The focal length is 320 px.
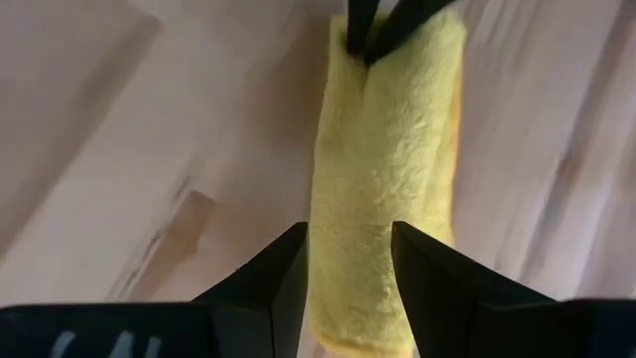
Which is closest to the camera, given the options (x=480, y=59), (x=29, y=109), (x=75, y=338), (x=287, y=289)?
(x=75, y=338)

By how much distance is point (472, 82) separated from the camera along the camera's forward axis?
0.579 feet

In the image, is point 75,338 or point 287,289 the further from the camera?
point 287,289

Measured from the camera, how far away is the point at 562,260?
188 mm

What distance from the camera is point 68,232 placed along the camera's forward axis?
0.12m

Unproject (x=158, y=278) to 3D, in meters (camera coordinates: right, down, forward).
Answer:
(-0.064, 0.039, 0.127)

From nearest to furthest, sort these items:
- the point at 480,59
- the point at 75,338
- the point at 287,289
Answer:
the point at 75,338, the point at 287,289, the point at 480,59

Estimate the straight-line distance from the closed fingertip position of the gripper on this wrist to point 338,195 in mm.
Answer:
27

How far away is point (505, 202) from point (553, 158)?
4.5 cm

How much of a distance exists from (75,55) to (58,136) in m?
0.03

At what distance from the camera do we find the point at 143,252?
126mm

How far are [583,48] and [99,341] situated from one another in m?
0.27

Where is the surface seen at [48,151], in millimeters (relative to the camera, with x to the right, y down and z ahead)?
(-102, -11, 120)

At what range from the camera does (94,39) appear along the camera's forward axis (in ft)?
0.41

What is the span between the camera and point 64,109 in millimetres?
122

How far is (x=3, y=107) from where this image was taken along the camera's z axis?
0.12 m

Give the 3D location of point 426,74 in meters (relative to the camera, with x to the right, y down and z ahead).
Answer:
(0.043, -0.043, 0.132)

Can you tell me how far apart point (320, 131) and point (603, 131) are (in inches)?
7.47

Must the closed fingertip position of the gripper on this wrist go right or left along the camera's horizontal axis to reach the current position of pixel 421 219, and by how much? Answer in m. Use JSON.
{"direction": "right", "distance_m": 0.032}

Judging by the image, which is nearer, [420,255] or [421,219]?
[420,255]

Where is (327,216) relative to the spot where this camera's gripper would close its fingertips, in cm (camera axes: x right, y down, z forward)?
(-0.8, -0.4, 2.5)

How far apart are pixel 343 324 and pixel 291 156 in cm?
7.3

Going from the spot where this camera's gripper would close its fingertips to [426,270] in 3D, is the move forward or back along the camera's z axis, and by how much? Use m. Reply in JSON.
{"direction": "back", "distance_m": 0.030}

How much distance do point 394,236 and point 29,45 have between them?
0.15 metres

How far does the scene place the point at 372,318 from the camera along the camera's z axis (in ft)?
0.41

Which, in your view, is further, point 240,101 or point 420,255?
point 240,101

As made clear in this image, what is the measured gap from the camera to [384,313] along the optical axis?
0.12 metres
